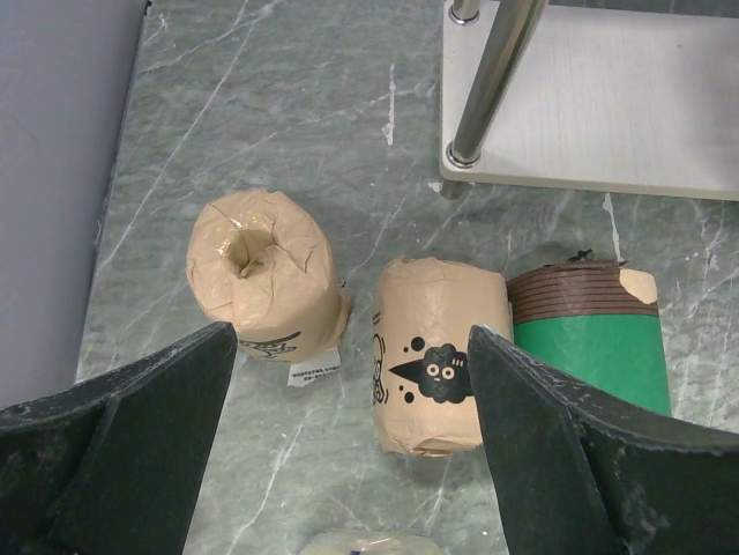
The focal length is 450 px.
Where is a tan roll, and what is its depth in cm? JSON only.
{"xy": [260, 259], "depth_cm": 32.6}
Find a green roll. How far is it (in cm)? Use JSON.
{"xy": [586, 317], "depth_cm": 31.8}
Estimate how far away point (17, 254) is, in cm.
35.4
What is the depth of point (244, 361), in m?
0.402
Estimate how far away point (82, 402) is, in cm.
7.9
